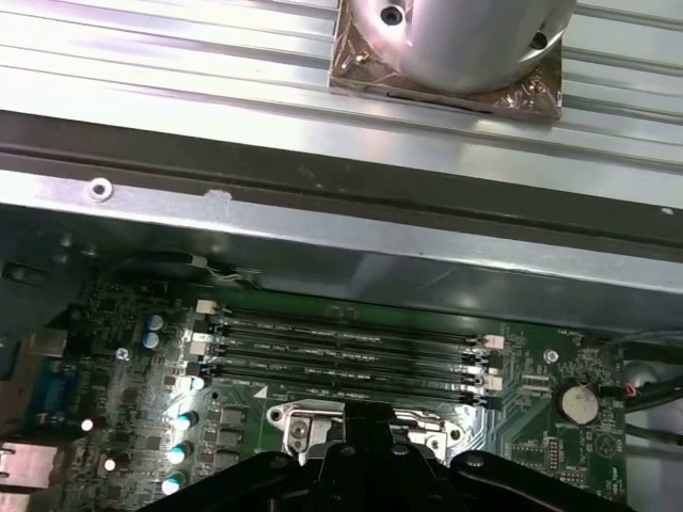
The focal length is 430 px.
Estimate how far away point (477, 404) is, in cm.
22.4
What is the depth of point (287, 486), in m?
0.102
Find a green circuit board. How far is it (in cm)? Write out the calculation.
Location: (141, 389)
Opposite edges: (75, 396), (617, 388)
Span in the image = sqrt((617 - 75)^2 + (396 - 388)^2) = 542 px
Physical span ≈ 28.3 cm
Distance from the camera = focal length * physical span / span in the image = 430 * 28.3 / 542 = 22.5 cm
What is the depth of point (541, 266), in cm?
8.7
